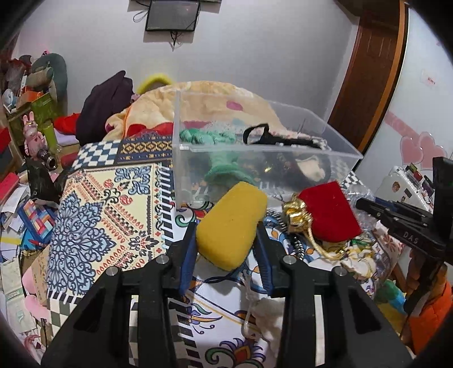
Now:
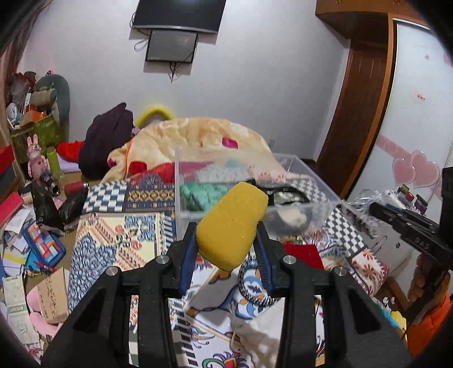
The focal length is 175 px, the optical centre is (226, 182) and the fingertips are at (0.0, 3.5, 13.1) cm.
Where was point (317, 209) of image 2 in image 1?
[335, 167]
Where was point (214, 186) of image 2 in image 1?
[221, 133]
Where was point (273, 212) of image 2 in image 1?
[290, 158]
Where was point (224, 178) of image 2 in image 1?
[231, 131]
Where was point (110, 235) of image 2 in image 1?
[98, 191]
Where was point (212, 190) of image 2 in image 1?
[219, 136]
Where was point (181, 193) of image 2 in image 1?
[181, 137]
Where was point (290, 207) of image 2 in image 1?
[307, 159]
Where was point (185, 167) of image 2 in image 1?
[187, 124]
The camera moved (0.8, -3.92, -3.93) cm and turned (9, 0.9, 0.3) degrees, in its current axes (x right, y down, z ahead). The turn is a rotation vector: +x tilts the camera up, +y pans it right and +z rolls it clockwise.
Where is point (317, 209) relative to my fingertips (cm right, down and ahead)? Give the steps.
Same point in image 1: (335, 167)
Lens distortion: too large to triangulate
Estimated depth ≈ 23.6 cm
Right of the camera ≈ 13.7 cm
Down from the camera ≈ 4.0 cm
From the fingertips = (right, down, depth) − fingertips = (13.7, 4.0, 23.6) − (0.0, 3.5, 13.1) = (13.7, 0.5, 10.5) cm
Is that point where the fingertips would close? no
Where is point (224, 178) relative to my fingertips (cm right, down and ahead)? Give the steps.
Same point in image 1: (231, 131)
Lens distortion: too large to triangulate
Estimated depth ≈ 35.9 cm
Right of the camera = (x − centre x) × depth ÷ focal length = (224 − 226) × 35.9 ÷ 175 = -0.4 cm
Down from the camera = (y − centre y) × depth ÷ focal length = (178 − 182) × 35.9 ÷ 175 = -0.8 cm
From the fingertips = (right, down, depth) − fingertips = (-0.4, -0.8, 35.9) − (0.0, 3.5, 13.1) = (-0.4, -4.3, 22.8) cm
Is that point where the fingertips would close? no
